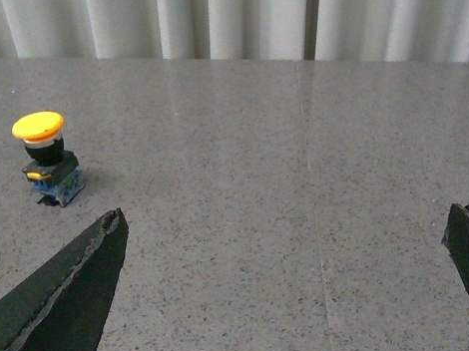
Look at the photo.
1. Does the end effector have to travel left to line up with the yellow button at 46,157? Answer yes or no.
yes
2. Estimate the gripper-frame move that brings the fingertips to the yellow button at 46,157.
left by 168 mm, down by 110 mm, forward by 190 mm
